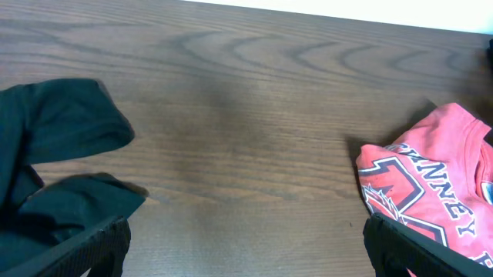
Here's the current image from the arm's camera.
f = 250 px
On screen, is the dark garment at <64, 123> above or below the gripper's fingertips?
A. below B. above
B

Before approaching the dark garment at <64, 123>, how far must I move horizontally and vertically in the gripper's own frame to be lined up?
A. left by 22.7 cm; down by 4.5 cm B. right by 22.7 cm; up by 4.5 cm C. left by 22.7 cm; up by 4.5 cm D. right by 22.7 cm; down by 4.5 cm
A

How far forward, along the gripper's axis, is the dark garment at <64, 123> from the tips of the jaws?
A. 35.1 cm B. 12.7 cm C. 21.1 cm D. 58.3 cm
C

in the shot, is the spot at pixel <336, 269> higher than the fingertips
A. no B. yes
A

